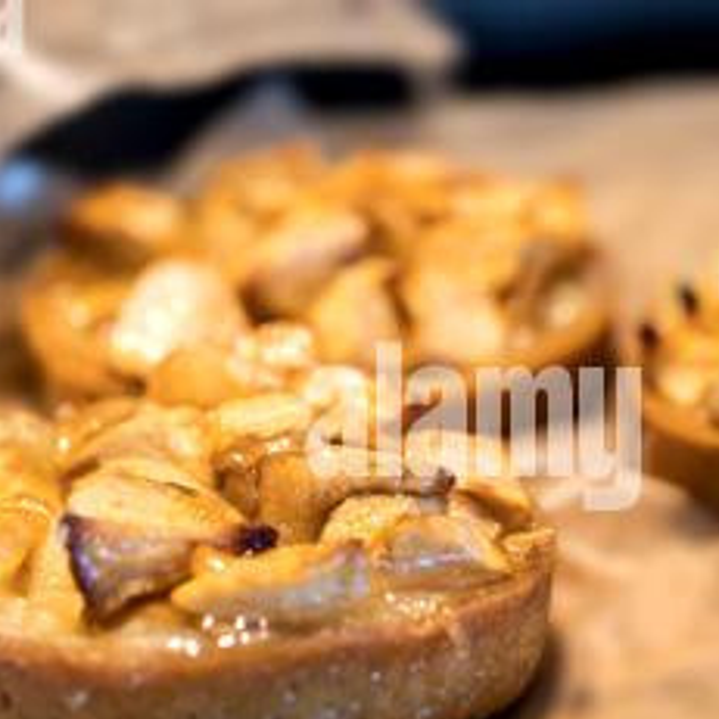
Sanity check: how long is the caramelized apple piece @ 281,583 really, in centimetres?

About 2.7 cm

